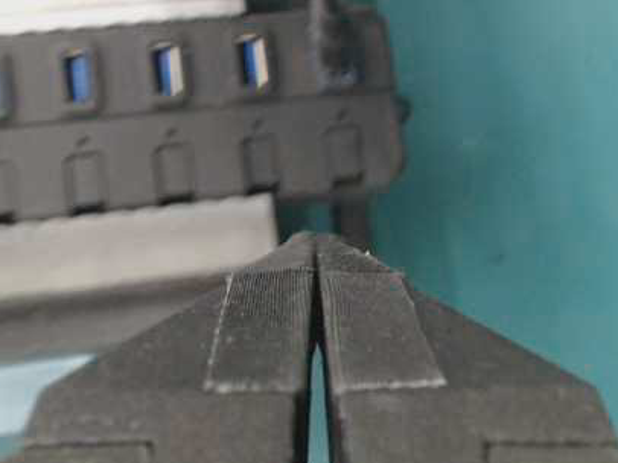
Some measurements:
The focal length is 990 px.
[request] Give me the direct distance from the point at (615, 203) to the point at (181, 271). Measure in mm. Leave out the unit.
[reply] 144
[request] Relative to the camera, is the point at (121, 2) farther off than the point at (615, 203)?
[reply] nope
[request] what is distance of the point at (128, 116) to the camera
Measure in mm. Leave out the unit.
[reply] 236
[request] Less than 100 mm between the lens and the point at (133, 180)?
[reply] nope
